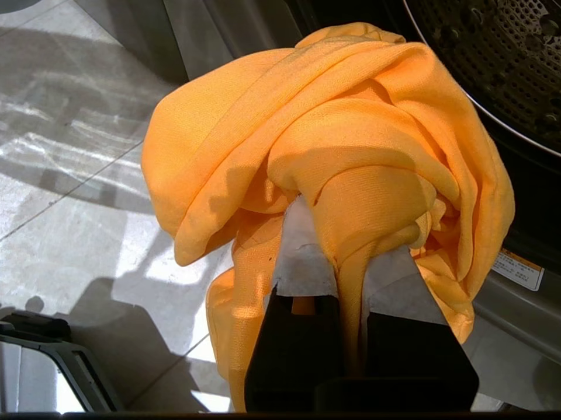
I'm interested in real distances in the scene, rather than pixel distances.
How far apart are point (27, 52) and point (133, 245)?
0.429m

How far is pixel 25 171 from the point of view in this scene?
28.27 inches

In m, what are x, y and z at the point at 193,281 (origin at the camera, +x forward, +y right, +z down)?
(0.647, -0.144, 0.120)

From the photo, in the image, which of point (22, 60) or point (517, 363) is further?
point (22, 60)

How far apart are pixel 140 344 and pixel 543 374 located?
559 millimetres

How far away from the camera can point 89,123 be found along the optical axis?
0.711 metres

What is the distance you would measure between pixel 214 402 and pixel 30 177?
51.5 cm

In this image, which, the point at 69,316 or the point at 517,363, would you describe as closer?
the point at 517,363

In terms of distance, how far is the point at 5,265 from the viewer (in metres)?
0.666

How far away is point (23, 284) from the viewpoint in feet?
2.150

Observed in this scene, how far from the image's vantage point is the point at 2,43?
0.747 metres

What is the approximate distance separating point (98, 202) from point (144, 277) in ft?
0.542

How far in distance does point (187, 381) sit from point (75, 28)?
690 millimetres

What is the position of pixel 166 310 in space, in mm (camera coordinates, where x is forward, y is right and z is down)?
(635, -186, 165)

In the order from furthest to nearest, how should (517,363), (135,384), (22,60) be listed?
1. (22,60)
2. (135,384)
3. (517,363)

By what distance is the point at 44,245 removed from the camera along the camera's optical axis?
674 millimetres

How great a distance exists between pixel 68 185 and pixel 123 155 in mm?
108

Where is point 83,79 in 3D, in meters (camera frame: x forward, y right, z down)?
(0.731, -0.368, -0.246)

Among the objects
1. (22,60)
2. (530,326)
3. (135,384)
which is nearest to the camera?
(530,326)

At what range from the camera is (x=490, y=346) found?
1.517 ft

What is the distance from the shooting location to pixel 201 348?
2.018ft

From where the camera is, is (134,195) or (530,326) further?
(134,195)

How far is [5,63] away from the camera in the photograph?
0.735 metres
